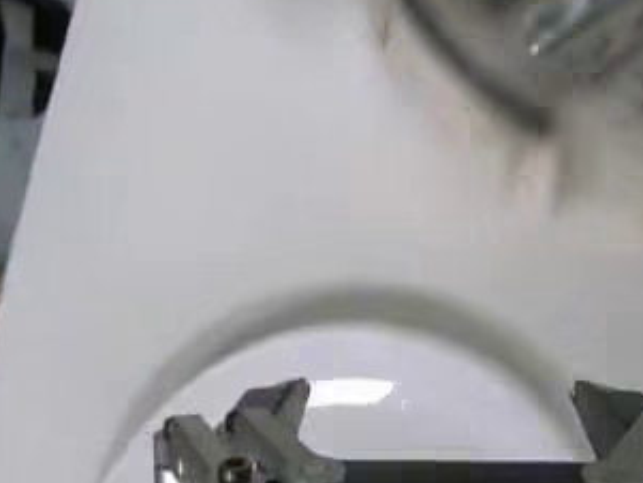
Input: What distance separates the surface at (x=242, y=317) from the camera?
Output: approx. 449 mm
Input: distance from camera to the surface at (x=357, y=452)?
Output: approx. 434 mm
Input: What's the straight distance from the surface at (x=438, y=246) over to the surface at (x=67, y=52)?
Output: approx. 271 mm
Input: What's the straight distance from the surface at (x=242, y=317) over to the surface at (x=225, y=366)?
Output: approx. 36 mm
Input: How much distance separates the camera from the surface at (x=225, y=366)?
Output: approx. 426 mm
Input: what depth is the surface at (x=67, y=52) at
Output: approx. 471 mm
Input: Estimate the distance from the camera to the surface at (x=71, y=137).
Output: approx. 465 mm
